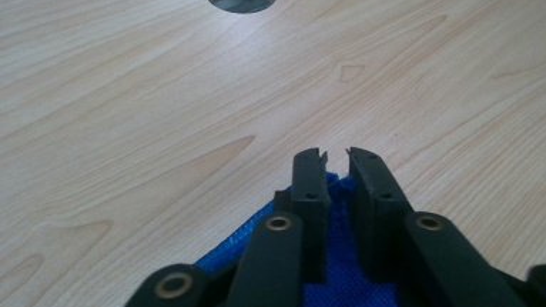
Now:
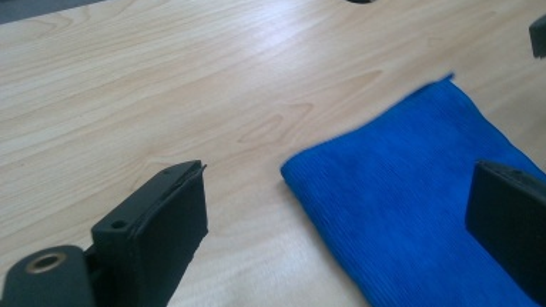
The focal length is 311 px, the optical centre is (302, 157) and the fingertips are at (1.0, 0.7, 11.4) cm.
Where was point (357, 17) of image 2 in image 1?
[232, 38]
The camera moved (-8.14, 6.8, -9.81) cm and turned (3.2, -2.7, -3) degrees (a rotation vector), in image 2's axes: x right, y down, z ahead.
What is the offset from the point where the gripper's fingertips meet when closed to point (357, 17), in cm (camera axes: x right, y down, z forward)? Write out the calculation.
Match in image 1: (232, 38)
Lens distortion: small
Without the rotation = (232, 38) rotated by (-3.2, 2.7, 3) degrees = (254, 55)
Parallax in x = 254 − 357 = -103 px
Pixels from centre = 254 − 302 = -48 px
Depth = (focal length × move right − pixels from centre × move ahead) / parallax = (311 × (-8.14) − (-48) × (-9.81)) / (-103) = (-2531.54 − 470.88) / (-103) = -3002.42 / (-103) = 29.1 cm
Right of the camera = (x − centre x) × depth / focal length = (357 − 302) × 29.1 / 311 = 5.1 cm
Down from the camera = (y − centre y) × depth / focal length = (17 − 157) × 29.1 / 311 = -13.1 cm
Offset = (right, down, depth) − fingertips = (5.1, -13.1, 29.1) − (1.0, 0.7, 11.4) = (4.1, -13.8, 17.7) cm
Between the fingers? no
